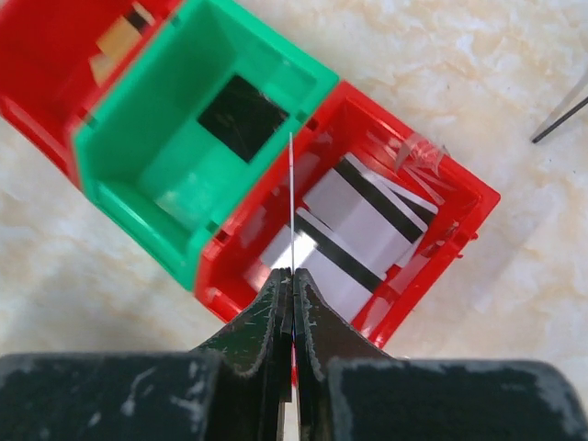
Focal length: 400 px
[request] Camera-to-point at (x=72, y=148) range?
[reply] ~27.9 cm
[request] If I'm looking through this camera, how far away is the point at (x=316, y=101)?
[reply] ~24.7 cm
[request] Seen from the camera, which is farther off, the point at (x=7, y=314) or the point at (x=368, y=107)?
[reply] the point at (x=7, y=314)
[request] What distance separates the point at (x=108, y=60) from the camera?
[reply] ~36.2 cm
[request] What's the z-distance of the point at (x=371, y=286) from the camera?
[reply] ~30.5 cm
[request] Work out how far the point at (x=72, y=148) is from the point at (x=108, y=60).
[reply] ~12.7 cm
